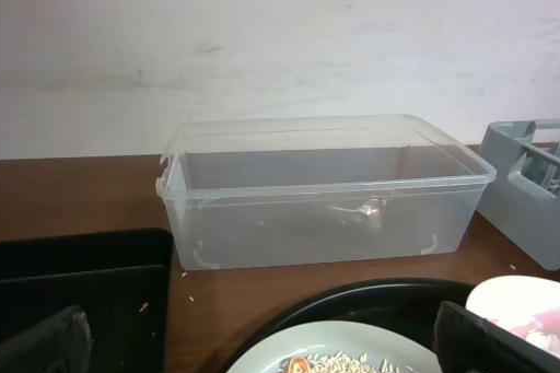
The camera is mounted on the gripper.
The approach depth from the fingertips to the plate @ (323, 338) is about 13 centimetres.
Depth aside, aligning with the plate @ (323, 338) needs a move of 5 centimetres right and 15 centimetres down.
